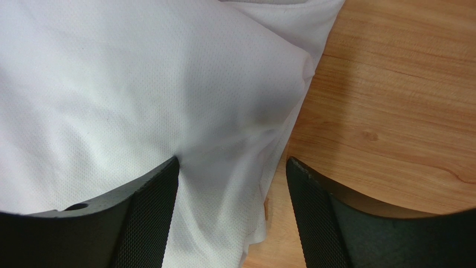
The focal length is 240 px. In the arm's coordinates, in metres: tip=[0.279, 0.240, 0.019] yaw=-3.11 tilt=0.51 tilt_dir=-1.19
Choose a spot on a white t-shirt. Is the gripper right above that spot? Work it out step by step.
White t-shirt: pixel (144, 81)
Going straight down, the gripper lands at: (233, 160)
Gap right in the image ≈ -0.040 m
Gap up in the image ≈ 0.052 m
Image right, in the arm's axes = (cos(yaw), sin(yaw)) = (cos(-3.11), sin(-3.11)) = (-1.000, -0.032)
Image up, in the arm's axes = (-sin(yaw), cos(yaw)) = (0.032, -1.000)
Move = gap right · image right + gap up · image up = -0.040 · (-1.000, -0.032) + 0.052 · (0.032, -1.000) = (0.042, -0.051) m
Target = tip + move = (0.279, 0.240) + (0.042, -0.051) = (0.321, 0.189) m
Length of the move = √(0.042² + (-0.051)²) = 0.066 m
Lined up (within 0.02 m)? 0.066 ≥ 0.02, so no
